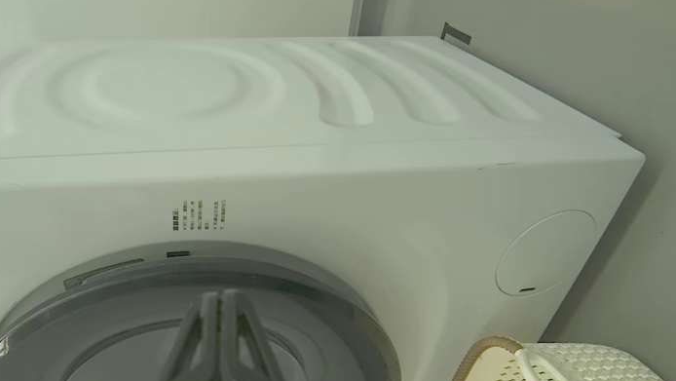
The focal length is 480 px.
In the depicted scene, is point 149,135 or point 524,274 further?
point 524,274

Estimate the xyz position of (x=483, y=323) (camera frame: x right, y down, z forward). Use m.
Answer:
(0.157, 0.147, 0.566)

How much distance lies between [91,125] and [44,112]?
54mm

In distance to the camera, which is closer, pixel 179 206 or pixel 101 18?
pixel 179 206

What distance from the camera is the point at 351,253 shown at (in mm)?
448

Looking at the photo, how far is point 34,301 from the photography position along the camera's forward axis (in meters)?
0.351

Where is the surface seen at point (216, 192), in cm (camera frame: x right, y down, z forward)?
(-9.6, 0.0, 37.8)

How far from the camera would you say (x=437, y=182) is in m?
0.425

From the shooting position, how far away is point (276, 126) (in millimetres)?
438

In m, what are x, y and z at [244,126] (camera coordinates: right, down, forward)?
(-0.083, -0.058, 0.432)

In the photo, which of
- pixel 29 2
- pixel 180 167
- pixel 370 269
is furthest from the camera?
pixel 29 2

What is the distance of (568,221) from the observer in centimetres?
50.6

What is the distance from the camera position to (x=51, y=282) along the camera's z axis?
35.7cm

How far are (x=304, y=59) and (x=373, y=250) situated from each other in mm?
240

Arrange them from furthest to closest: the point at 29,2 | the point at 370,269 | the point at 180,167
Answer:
1. the point at 29,2
2. the point at 370,269
3. the point at 180,167

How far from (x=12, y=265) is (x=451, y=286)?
0.413 meters

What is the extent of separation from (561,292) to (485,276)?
10.5 cm

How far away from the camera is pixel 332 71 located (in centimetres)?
54.6

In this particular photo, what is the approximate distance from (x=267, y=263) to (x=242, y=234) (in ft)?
0.107

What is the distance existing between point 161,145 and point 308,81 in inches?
7.36

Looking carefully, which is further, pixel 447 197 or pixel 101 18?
pixel 101 18

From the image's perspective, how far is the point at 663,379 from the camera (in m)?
0.508

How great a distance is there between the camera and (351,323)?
43.5cm
